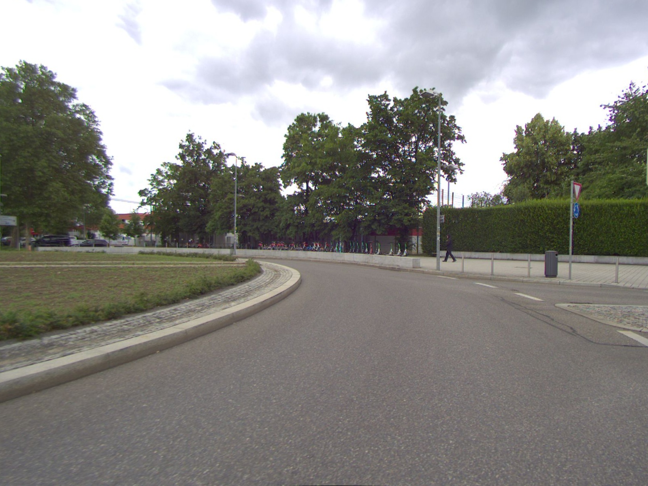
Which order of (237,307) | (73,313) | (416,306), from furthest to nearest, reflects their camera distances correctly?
(416,306), (237,307), (73,313)

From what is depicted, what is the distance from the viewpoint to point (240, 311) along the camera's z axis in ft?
23.1

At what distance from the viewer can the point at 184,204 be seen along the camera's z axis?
56820 millimetres

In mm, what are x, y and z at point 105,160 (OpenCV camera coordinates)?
(-30931, -11218, 57841)

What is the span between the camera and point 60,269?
35.8ft

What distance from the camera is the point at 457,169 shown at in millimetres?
34978

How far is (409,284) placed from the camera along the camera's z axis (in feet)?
40.4

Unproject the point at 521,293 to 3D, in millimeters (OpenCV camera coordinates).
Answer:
(5565, 1360, 11042)

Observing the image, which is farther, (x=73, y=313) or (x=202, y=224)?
(x=202, y=224)

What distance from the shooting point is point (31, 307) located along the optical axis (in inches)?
253

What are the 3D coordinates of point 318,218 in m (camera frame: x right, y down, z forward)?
(-0.48, -2.37, 40.52)

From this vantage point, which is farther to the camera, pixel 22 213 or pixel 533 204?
pixel 22 213

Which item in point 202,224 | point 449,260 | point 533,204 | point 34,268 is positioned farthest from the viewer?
point 202,224

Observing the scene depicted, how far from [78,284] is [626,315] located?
37.4 feet

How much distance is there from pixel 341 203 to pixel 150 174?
37490 millimetres

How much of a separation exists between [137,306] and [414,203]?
31008 millimetres

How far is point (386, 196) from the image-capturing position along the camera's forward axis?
35.3m

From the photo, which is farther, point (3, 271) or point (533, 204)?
point (533, 204)

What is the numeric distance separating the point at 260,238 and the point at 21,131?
2752 centimetres

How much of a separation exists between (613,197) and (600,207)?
1022mm

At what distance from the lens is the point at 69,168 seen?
49.7 metres

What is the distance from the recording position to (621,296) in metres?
10.8

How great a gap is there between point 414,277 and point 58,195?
46.1 meters
